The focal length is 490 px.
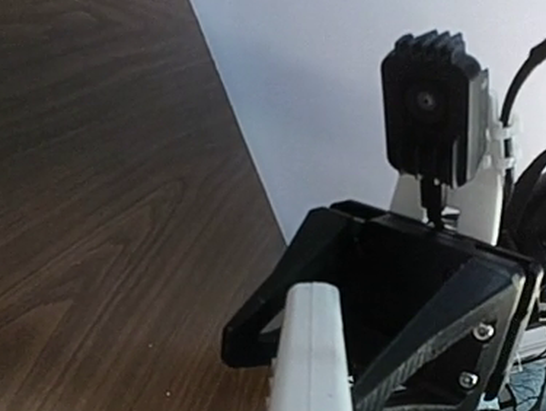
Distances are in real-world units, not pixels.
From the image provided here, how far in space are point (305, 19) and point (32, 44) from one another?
1.555 feet

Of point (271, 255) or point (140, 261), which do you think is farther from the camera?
point (271, 255)

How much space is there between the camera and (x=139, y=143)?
17.61 inches

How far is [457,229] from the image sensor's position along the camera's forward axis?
203mm

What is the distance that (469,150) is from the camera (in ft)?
0.543

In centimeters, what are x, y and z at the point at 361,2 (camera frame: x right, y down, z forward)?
(13.0, -30.8, 69.0)

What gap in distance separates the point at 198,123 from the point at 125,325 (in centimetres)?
30.8

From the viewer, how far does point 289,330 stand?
0.397 ft

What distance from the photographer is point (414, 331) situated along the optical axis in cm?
14.3

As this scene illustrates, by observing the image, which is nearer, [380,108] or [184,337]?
[184,337]

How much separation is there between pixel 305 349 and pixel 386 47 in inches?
26.67

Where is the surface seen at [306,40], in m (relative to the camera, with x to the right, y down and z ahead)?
(0.049, -0.254, 0.723)

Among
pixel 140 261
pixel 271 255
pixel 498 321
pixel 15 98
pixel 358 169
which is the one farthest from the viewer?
pixel 358 169

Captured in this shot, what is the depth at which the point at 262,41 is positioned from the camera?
28.94 inches

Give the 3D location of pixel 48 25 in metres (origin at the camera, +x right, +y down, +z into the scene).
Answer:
(-0.184, -0.148, 0.357)

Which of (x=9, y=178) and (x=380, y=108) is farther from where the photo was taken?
(x=380, y=108)

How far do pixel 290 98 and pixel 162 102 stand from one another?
0.940ft

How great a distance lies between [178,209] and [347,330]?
0.309 metres

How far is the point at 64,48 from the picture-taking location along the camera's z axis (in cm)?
37.2

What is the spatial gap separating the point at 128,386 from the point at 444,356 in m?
0.245

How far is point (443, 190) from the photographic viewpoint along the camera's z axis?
19.1cm

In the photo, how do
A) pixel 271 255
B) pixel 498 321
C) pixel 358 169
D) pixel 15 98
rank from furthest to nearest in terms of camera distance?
pixel 358 169, pixel 271 255, pixel 15 98, pixel 498 321

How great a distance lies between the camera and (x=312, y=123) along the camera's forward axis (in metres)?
0.764
